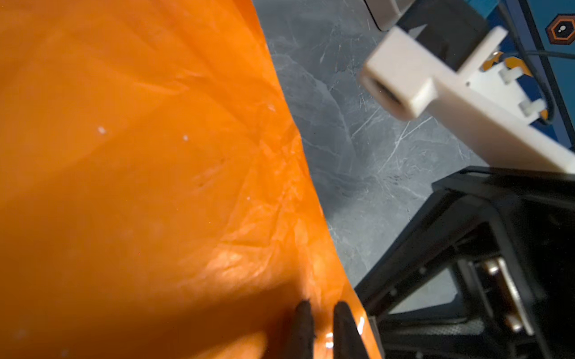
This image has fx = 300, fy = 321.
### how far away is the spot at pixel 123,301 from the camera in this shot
72 millimetres.

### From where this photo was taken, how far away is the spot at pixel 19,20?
62 millimetres.

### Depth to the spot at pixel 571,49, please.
408 millimetres.

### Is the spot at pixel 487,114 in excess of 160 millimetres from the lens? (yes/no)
No.

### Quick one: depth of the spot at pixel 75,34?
66 millimetres.

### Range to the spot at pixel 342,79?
245 millimetres.

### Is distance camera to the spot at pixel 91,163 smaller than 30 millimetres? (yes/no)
No.

